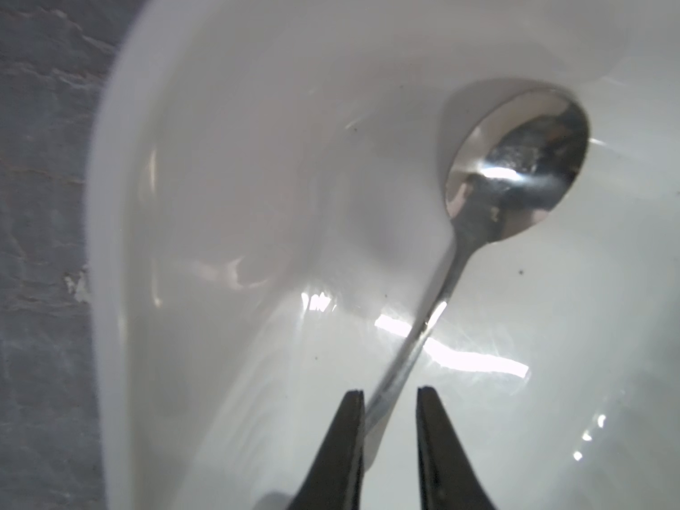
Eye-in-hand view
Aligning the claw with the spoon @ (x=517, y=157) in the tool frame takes one inch to the right and three inches up.
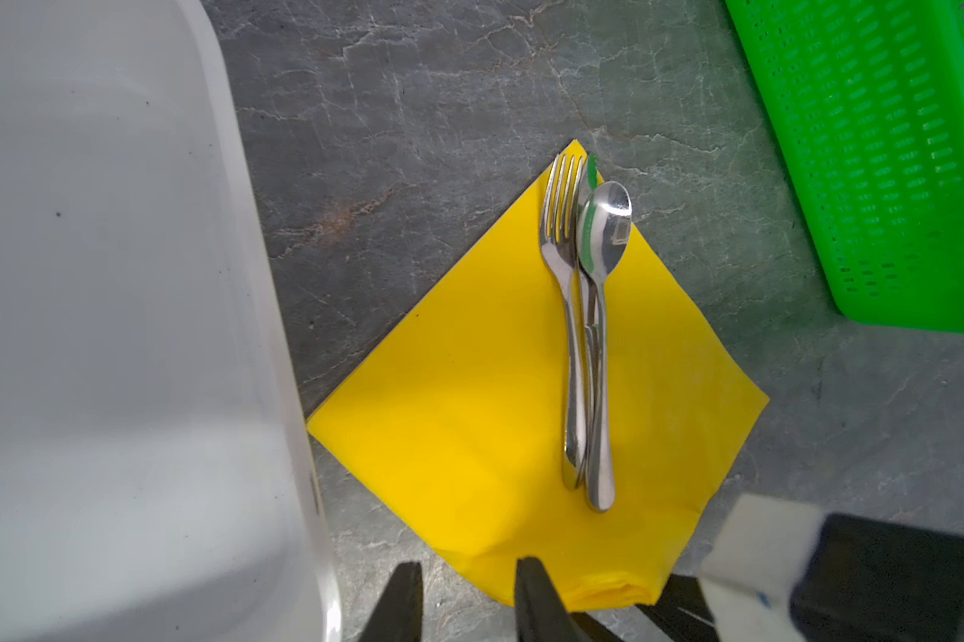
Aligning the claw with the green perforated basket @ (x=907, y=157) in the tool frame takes ten inches to the right and three inches up.
